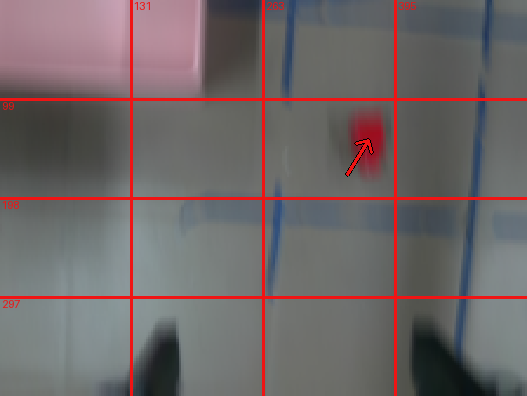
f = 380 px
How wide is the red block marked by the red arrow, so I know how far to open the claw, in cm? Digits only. 4
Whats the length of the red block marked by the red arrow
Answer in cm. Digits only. 6
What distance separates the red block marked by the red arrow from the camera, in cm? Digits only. 43
